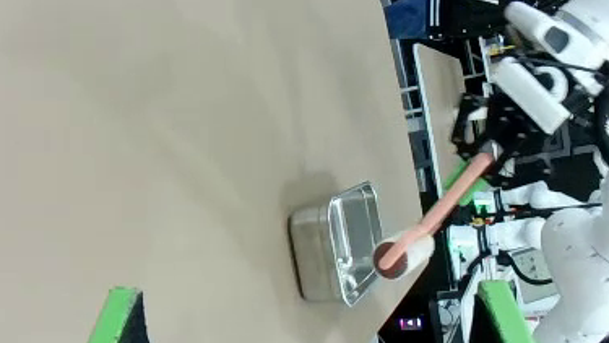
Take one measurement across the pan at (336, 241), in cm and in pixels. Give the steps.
True size ≈ 11.9 cm
Edges: (330, 196), (343, 304)
Apparent size = √((343 - 330)² + (304 - 196)²) = 109 px
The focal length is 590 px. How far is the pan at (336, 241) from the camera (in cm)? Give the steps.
Distance from the camera = focal length × true size / apparent size = 590 × 11.9 / 109 = 64.4 cm
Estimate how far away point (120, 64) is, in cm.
44.4
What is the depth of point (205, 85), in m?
0.550
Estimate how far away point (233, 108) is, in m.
0.594
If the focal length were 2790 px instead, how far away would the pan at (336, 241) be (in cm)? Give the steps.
Distance from the camera = focal length × true size / apparent size = 2790 × 11.9 / 109 = 304.6 cm
